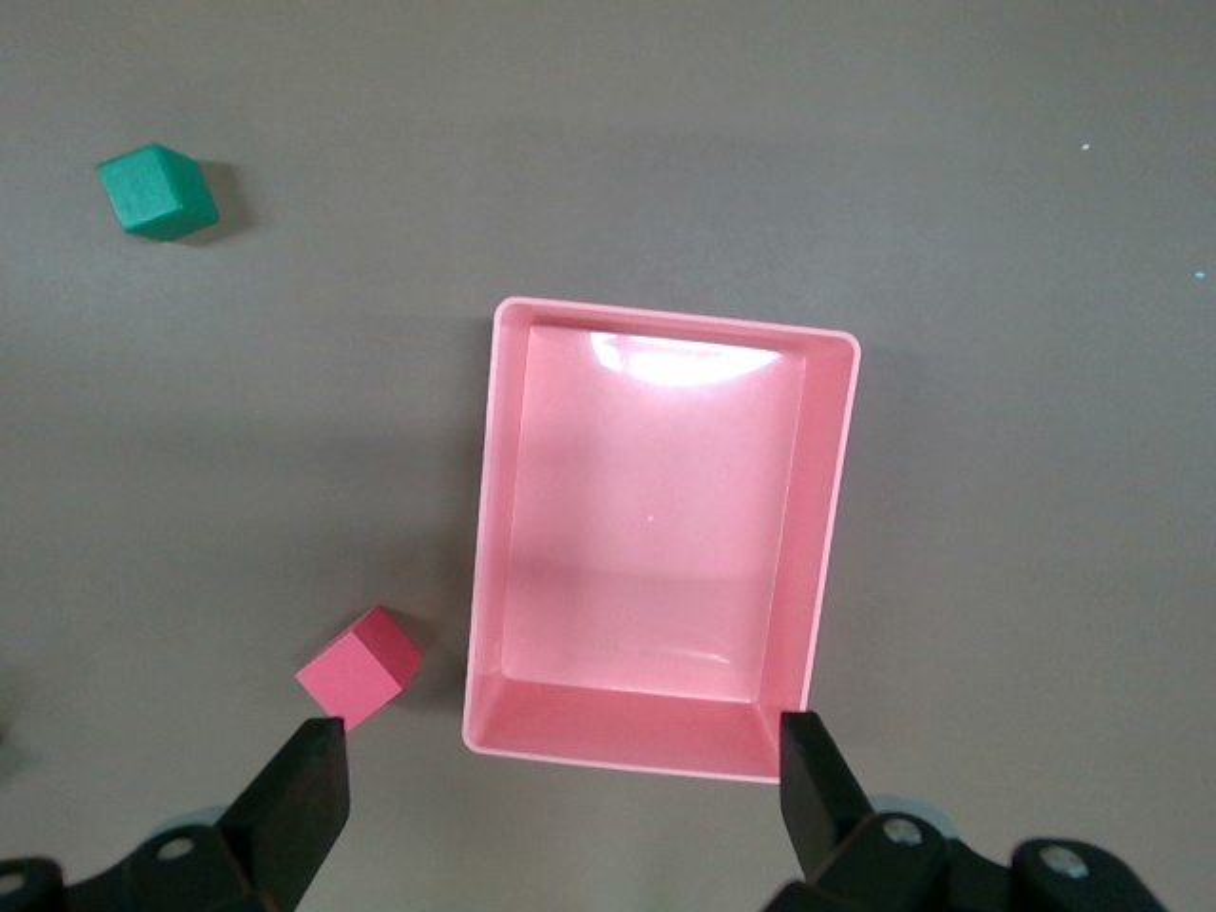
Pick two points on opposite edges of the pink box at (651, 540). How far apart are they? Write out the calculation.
True size: about 24.2 cm
Edges: (479, 522), (826, 560)
Size in pixels = sqrt((826 - 479)^2 + (560 - 522)^2) = 349 px
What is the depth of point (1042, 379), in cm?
57.4
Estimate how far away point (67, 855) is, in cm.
65.6
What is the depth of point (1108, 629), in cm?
60.3
